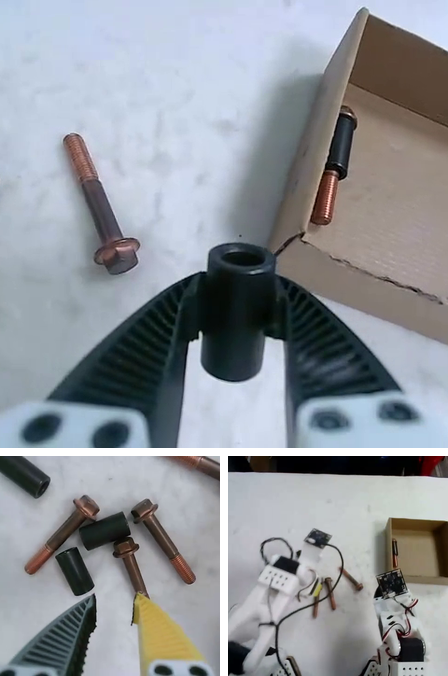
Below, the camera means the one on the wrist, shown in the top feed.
nearer item, the held sleeve at <238, 274> vs pixel <279, 31> = held sleeve at <238, 274>
pixel <67, 97> vs pixel <394, 428> depth delta (inches) = 6.7
depth at pixel <402, 353> (inches) = 8.3
d(pixel <67, 97>, the held sleeve at <238, 274>) (inches) = 7.0
camera-nearest of pixel <219, 394> and pixel <323, 207> = pixel <219, 394>
distance between pixel <365, 202> and pixel <323, 207> (inches) = 1.5
distance camera to pixel <365, 202> (inches) = 9.7
